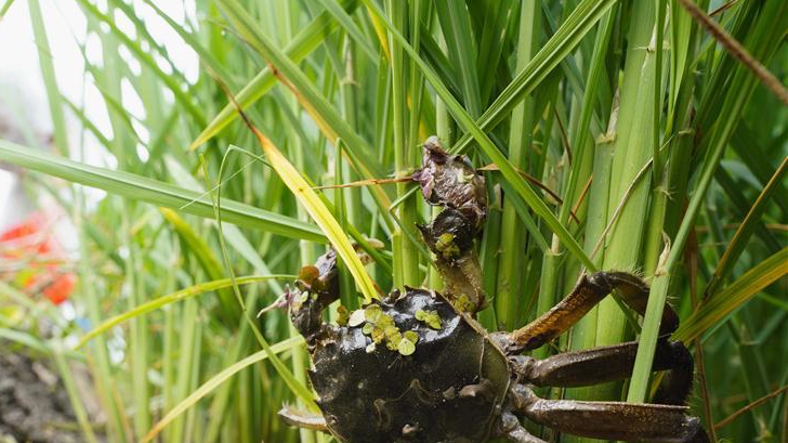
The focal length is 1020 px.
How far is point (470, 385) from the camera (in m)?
0.315
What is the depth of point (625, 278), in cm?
29.0
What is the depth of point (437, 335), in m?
0.311
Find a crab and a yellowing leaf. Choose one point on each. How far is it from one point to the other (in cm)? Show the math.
Crab: at (472, 390), depth: about 31.2 cm
Yellowing leaf: at (318, 215), depth: about 31.0 cm
Difference in the image plane: about 7.1 cm
Depth difference = 31.2 - 31.0 = 0.2 cm
Straight-line distance = sqrt(difference in the image plane^2 + depth difference^2) = sqrt(7.1^2 + 0.2^2) = 7.1 cm
